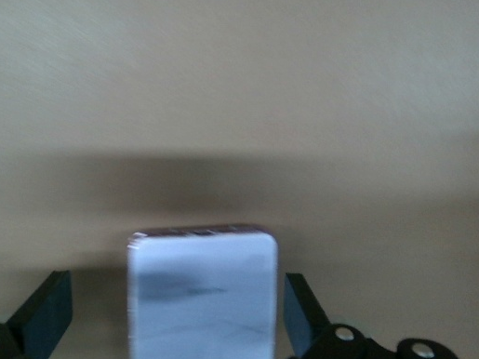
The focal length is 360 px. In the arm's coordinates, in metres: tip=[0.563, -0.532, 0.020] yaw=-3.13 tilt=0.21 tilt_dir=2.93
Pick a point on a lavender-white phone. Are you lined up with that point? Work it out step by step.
Lavender-white phone: pixel (202, 297)
Where the gripper would land: (178, 280)
Gap right in the picture ≈ 0.009 m
Gap up in the picture ≈ -0.003 m
Picture right, in the arm's axes = (cos(yaw), sin(yaw)) = (cos(-3.13), sin(-3.13)) = (-1.000, -0.012)
Picture up, in the arm's axes = (-sin(yaw), cos(yaw)) = (0.012, -1.000)
Move = gap right × picture right + gap up × picture up = 0.009 × (-1.000, -0.012) + (-0.003) × (0.012, -1.000) = (-0.009, 0.003) m
Target = tip + move = (0.563, -0.532) + (-0.009, 0.003) = (0.554, -0.529) m
Distance to move = √((-0.009)² + 0.003²) = 0.009 m
Lined up (within 0.02 m)? 0.009 < 0.02, so yes
